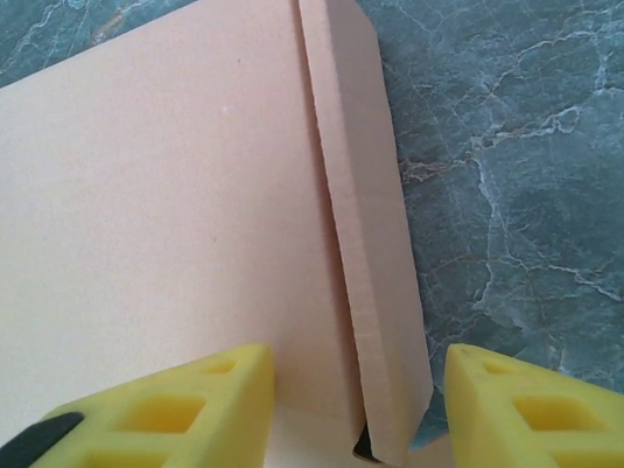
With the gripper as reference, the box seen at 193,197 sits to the left.
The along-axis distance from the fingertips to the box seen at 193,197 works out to 2.3 cm.
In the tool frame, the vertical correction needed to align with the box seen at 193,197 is 2.7 cm up.
